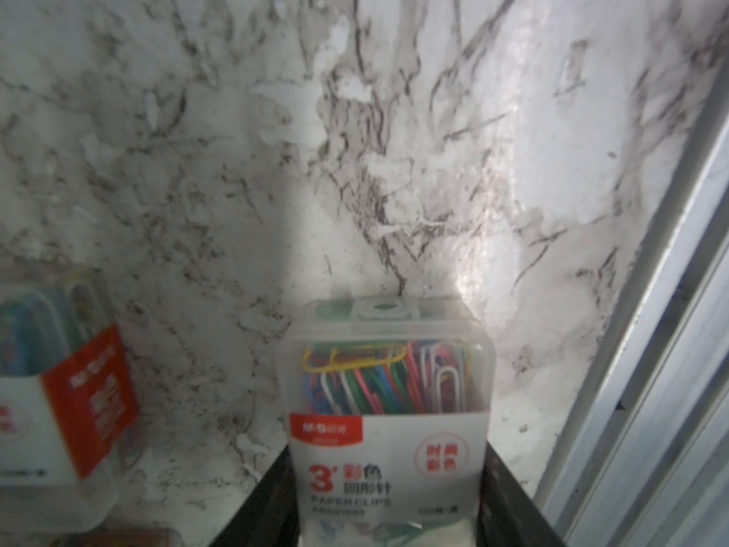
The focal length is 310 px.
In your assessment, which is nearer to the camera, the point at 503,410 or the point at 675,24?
the point at 675,24

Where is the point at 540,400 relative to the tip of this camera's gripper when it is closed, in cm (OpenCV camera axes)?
(5.4, -1.1, 0.7)

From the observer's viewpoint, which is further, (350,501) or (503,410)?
(503,410)

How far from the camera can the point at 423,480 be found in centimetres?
6.9

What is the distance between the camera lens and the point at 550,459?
0.112 metres

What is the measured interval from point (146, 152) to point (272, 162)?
0.029 metres

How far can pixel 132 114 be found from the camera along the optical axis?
7.2 cm

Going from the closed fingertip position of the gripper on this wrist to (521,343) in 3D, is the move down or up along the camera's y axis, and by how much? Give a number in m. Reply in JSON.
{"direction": "up", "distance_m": 0.031}

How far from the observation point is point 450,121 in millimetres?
72

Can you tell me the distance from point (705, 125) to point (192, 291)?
0.456 ft

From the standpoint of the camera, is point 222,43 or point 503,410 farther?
point 503,410

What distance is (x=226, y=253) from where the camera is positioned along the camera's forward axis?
84mm

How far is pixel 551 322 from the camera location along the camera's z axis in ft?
0.297

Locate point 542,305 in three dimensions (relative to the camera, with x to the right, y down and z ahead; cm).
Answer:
(5.4, 0.9, 8.9)

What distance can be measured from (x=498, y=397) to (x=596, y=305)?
4.1 centimetres

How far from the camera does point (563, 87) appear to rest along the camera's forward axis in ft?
0.226

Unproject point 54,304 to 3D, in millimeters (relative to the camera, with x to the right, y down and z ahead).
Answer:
(-71, 7, 75)

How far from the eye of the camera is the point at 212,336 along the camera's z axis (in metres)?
0.092

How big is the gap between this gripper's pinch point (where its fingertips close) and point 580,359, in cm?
7.0

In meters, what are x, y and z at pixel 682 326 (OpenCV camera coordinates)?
(0.101, 0.016, 0.090)

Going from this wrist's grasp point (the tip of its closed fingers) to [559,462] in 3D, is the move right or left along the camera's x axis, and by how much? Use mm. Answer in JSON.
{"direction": "right", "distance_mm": 68}

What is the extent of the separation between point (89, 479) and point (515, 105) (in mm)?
140

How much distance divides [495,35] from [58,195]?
0.350ft

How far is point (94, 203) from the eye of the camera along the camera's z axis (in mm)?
80

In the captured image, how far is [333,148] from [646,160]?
0.079 metres
